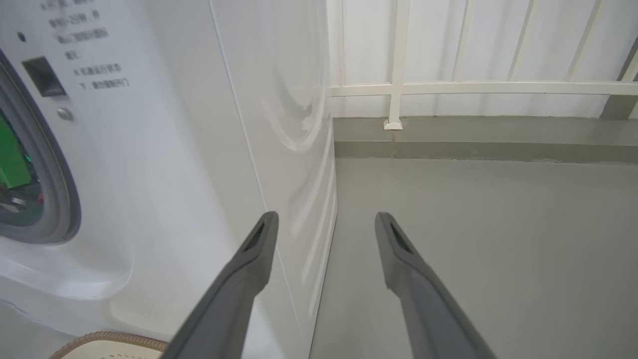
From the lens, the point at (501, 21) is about 34 inches away.
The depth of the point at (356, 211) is 30 inches.
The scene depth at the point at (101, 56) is 4 inches.
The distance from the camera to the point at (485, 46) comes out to 36 inches.
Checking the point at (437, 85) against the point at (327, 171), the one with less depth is the point at (327, 171).
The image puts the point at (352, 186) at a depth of 35 inches.
